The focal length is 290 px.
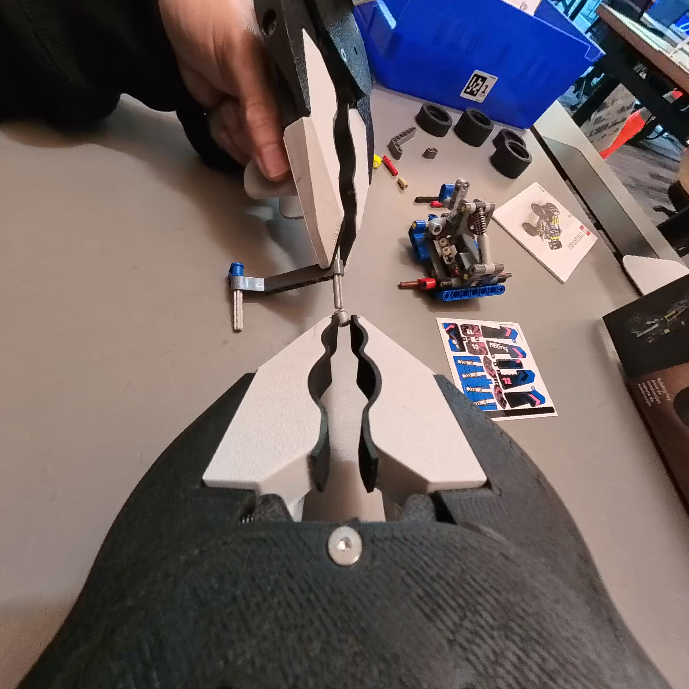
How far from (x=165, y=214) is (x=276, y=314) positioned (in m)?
0.096

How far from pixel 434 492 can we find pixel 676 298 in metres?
0.313

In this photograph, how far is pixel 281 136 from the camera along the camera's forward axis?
0.143 metres

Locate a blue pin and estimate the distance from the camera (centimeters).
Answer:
(235, 268), 16.9 centimeters

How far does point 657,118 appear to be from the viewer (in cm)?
133.0

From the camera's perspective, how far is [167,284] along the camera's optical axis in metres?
0.163

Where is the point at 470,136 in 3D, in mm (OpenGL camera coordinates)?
(158, 261, -363)

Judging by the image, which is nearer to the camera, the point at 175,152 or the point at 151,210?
the point at 151,210

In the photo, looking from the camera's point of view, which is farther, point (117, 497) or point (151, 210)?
point (151, 210)

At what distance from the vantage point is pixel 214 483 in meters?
0.063

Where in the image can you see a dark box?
(656, 354)

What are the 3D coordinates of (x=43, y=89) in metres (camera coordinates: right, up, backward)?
(-0.169, 0.143, -0.162)

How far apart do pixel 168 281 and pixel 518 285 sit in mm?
285

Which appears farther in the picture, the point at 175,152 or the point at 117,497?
the point at 175,152

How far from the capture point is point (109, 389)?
0.133 meters

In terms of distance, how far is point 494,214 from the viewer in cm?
31.1

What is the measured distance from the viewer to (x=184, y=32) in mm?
148

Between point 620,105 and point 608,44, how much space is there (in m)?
0.567

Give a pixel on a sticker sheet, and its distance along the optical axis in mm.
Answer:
[492, 369], 215 mm

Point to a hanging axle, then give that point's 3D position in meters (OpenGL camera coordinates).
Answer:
[238, 313], at (-0.060, 0.018, -0.164)

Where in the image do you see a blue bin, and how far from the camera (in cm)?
(466,48), 33.9 cm

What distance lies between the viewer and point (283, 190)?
154 mm
